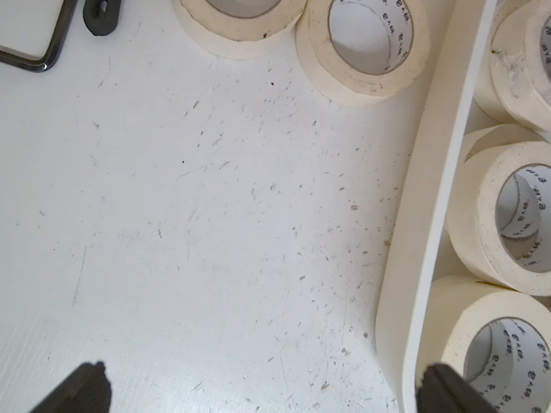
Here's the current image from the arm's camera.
If the camera swivels sideways, in which direction, left or right, does the hex key at pixel (69, 10) get centred before it is lost? Answer: left
After spinning the image half a turn, is the hex key at pixel (69, 10) on the left-hand side? Answer: no
